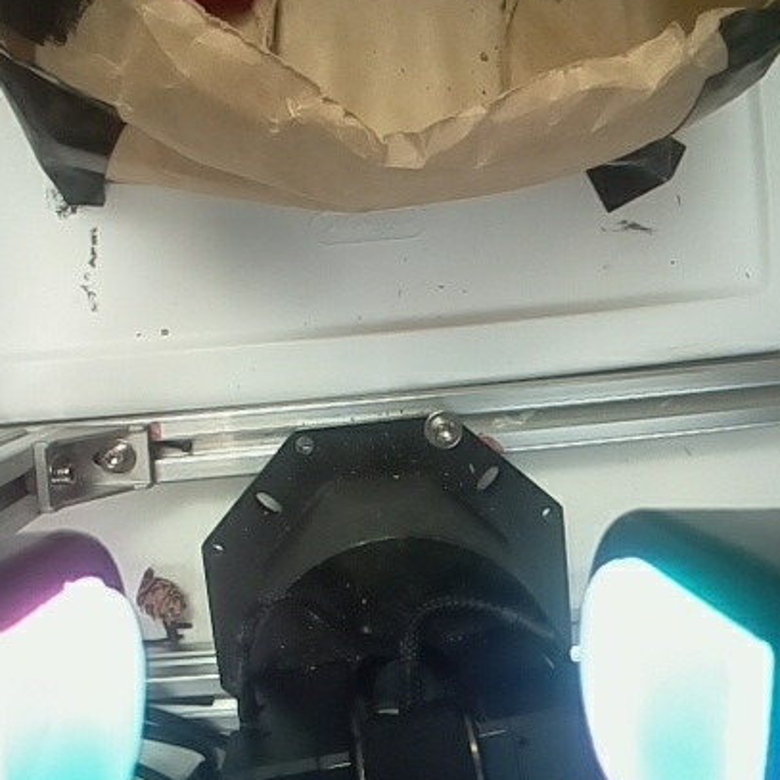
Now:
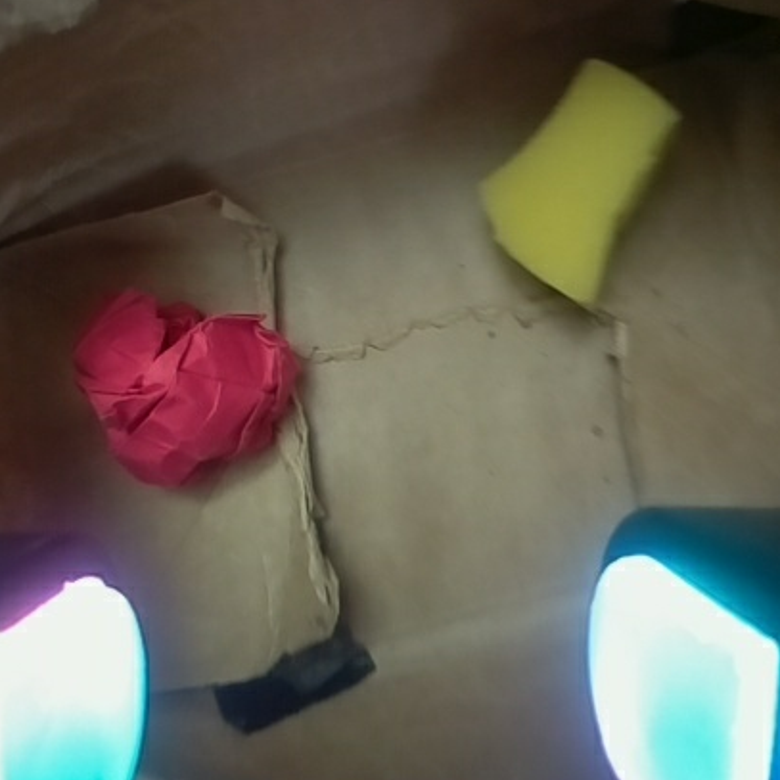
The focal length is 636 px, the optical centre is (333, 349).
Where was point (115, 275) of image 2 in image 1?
out of view
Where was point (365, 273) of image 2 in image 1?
out of view
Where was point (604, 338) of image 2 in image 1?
out of view
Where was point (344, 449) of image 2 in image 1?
[299, 29]
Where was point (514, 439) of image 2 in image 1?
[424, 47]
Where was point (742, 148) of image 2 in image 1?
out of view
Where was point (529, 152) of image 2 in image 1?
out of view
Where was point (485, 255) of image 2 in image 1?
out of view
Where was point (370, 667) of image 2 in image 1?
hidden
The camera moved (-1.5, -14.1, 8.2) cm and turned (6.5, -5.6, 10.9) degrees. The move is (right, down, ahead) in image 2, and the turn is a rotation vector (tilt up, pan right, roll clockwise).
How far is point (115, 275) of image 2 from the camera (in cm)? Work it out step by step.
Match in image 1: out of view, so can't triangulate
Depth by eye ≈ 21.2 cm
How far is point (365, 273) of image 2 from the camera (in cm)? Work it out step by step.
Match in image 1: out of view, so can't triangulate
Depth by eye ≈ 21.7 cm
